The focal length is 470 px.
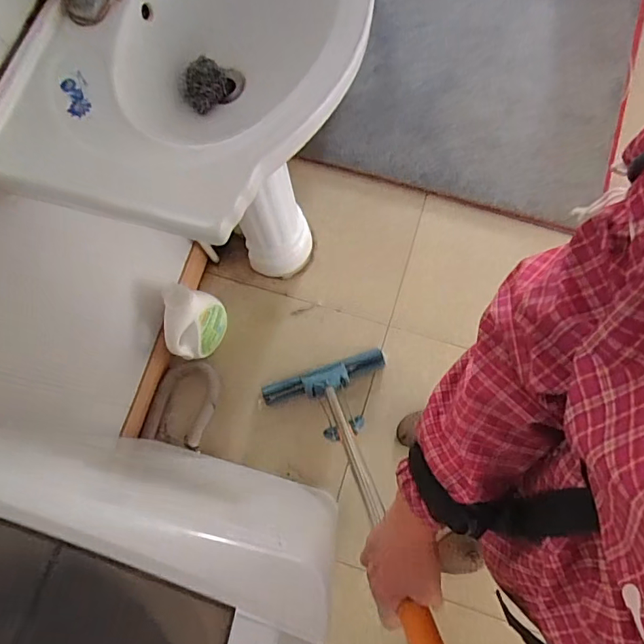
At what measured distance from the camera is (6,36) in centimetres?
59.5

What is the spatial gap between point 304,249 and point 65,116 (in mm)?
788

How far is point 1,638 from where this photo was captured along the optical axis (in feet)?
1.257

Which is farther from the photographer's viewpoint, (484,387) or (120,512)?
(120,512)

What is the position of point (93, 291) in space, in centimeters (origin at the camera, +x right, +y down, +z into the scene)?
(-55.5, -7.4, 115.1)

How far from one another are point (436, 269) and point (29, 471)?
117.6 centimetres

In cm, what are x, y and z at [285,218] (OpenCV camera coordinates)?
(-9.5, -27.3, 124.8)

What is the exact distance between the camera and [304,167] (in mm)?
1438

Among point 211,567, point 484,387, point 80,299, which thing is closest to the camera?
point 484,387

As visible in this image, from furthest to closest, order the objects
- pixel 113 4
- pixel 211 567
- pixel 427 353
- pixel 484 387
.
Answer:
1. pixel 427 353
2. pixel 113 4
3. pixel 211 567
4. pixel 484 387

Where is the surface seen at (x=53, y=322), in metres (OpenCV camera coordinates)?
(-0.626, 0.001, 1.107)

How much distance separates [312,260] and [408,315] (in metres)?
0.322

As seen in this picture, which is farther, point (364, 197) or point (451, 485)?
point (364, 197)

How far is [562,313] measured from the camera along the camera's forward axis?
0.265 metres

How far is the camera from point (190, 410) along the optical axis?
1.261m

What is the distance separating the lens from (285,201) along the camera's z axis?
4.092 feet

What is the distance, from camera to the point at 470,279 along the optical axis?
1.413 m

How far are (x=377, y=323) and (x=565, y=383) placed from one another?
1.060 m

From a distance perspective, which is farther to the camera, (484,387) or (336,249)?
(336,249)

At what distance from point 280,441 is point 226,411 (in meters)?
0.164

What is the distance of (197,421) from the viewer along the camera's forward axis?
4.135 feet

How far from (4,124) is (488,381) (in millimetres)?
636

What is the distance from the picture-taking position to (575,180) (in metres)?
1.414
